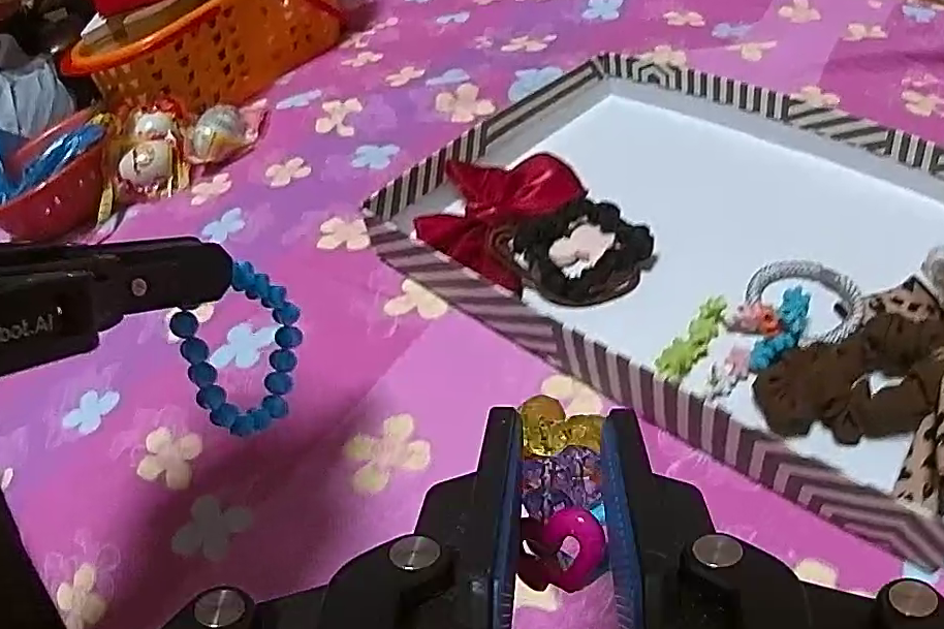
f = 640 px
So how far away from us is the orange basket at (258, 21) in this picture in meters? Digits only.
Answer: 0.570
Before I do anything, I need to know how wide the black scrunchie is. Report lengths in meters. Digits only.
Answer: 0.066
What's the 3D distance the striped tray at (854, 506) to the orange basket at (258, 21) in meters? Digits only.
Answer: 0.646
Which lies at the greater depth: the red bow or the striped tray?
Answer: red bow
